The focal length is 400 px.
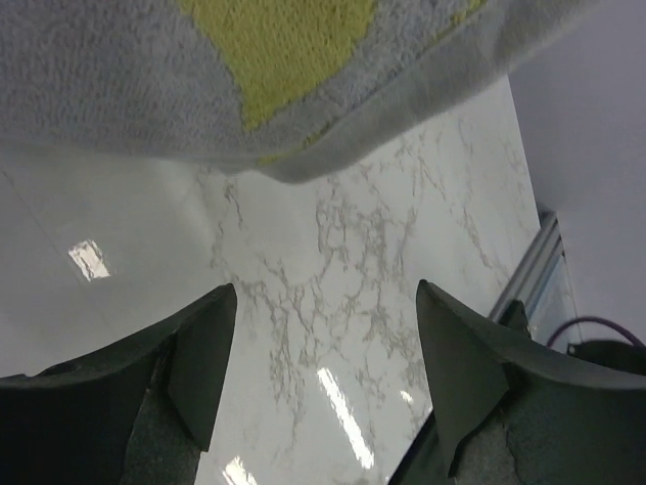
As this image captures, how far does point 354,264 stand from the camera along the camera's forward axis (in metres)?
0.28

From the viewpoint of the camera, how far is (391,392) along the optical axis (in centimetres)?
31.0

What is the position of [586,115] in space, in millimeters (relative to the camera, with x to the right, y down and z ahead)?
(349, -169, 522)

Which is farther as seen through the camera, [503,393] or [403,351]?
[403,351]

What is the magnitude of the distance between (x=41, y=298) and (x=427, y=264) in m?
0.28

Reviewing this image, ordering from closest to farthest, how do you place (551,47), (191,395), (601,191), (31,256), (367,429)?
1. (191,395)
2. (31,256)
3. (367,429)
4. (551,47)
5. (601,191)

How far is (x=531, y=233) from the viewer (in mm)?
535

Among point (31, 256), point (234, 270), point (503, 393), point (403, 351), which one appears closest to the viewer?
point (503, 393)

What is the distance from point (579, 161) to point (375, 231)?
0.42m

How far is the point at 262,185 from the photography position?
0.23 m

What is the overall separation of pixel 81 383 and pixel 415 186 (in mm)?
311

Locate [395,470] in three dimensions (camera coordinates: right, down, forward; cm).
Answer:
(5.7, 17.9, 31.1)

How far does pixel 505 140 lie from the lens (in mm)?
481

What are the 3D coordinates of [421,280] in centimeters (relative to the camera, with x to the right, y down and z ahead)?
(8.4, 3.2, 33.8)

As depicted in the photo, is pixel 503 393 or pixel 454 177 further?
pixel 454 177

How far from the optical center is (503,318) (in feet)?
1.48

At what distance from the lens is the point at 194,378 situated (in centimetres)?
10.4

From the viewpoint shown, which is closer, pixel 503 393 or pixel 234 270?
pixel 503 393

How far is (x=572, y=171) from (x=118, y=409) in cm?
64.7

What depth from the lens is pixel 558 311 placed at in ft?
1.98

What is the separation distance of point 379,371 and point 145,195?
20.7 cm

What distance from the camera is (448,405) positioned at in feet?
0.36

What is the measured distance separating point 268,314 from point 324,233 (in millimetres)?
66
